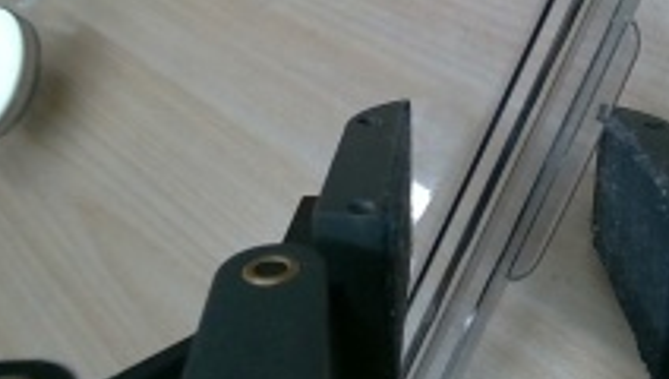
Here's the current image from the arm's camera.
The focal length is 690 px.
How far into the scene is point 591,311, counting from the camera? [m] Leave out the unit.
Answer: 0.110
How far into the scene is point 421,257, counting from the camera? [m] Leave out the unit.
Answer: 0.112
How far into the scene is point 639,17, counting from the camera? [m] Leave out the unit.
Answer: 0.109
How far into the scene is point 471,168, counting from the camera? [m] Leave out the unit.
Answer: 0.110
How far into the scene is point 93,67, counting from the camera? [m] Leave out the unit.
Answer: 0.197
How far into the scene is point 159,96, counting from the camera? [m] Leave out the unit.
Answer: 0.179
